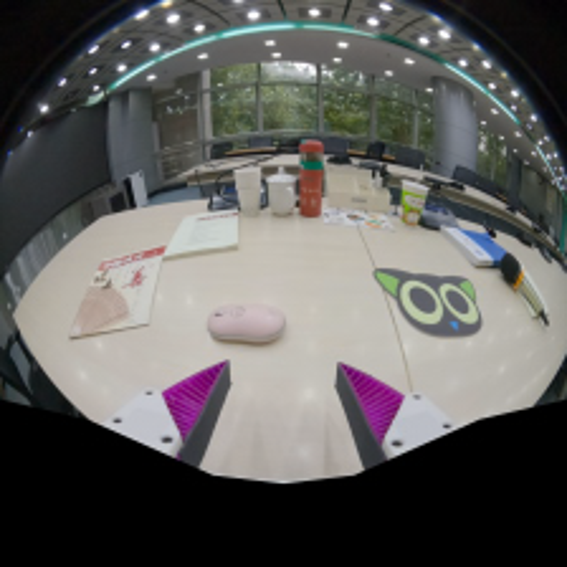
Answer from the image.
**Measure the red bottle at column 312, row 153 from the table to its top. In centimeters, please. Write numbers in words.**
Twenty centimetres

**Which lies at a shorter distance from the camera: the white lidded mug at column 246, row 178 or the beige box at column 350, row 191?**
The white lidded mug

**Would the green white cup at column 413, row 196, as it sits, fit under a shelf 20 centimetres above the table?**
Yep

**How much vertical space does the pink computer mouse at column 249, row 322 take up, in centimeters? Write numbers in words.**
Three centimetres

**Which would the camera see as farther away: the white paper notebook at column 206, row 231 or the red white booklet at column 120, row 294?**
The white paper notebook

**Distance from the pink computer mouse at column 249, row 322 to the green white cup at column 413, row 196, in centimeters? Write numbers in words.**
Fifty-six centimetres

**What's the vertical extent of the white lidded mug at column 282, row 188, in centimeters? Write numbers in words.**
Eleven centimetres

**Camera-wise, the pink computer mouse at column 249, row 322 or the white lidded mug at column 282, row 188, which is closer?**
The pink computer mouse

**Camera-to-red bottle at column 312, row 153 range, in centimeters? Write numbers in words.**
Fifty-one centimetres

